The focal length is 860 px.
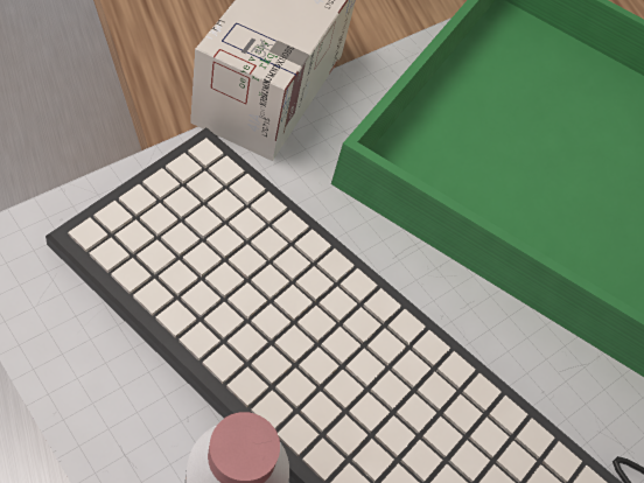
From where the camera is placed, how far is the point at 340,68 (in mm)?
640

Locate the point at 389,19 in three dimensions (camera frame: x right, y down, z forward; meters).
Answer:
(0.053, -0.175, 0.679)

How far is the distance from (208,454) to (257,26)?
289mm

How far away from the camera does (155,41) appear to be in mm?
624

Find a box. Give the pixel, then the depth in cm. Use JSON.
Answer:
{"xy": [272, 53], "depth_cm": 53.7}

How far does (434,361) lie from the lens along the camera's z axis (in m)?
0.500

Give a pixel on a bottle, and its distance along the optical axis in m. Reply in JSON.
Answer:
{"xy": [235, 470], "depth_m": 0.360}

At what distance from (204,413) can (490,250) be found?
7.87 inches

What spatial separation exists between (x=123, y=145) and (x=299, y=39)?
0.966 m

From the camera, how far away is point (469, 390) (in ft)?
1.620

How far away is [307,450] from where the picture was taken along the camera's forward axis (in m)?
0.461

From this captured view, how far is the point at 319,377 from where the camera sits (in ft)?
1.582

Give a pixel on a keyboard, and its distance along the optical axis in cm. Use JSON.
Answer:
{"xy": [324, 352], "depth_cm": 49.5}

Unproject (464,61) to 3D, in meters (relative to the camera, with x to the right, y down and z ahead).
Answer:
(0.110, -0.139, 0.662)

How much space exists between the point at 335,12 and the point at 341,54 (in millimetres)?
76

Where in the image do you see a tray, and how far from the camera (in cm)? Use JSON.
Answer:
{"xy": [622, 194], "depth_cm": 61.4}

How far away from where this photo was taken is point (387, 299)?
1.698ft

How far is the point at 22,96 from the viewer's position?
147.9cm
